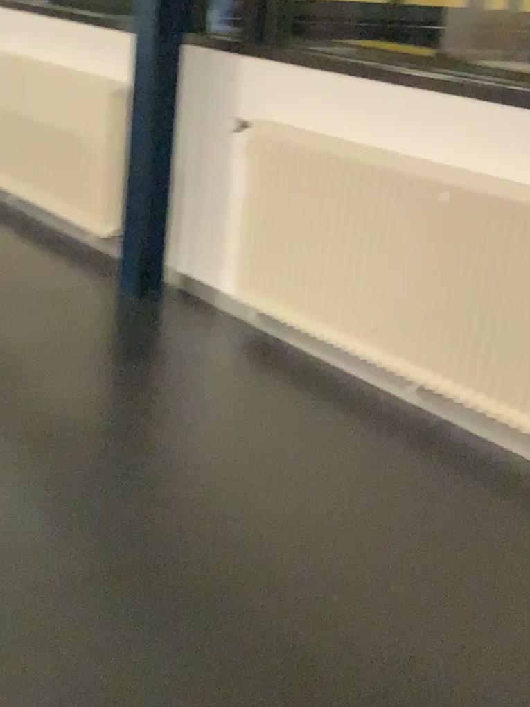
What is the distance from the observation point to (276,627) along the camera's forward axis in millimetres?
2565

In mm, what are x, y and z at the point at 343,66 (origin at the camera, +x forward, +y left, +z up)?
(4265, -295, 1085)

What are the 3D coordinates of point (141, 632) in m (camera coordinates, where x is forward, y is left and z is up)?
(2.48, 0.28, -0.63)

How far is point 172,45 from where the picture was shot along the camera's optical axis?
4676 mm

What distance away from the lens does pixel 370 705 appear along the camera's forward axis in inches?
91.7

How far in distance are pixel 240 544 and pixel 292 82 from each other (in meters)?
2.27

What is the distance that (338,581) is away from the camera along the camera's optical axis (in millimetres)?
2802

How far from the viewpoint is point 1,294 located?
4706 millimetres

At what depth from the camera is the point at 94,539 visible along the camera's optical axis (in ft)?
9.33

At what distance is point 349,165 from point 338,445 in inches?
43.8

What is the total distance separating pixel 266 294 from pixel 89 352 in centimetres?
85

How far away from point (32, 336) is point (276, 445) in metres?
1.24

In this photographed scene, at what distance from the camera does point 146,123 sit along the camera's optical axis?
4.73 m

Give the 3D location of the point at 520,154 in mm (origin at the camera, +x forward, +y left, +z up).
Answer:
(3630, -811, 632)

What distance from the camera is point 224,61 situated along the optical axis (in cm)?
481

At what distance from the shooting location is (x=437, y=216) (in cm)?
382
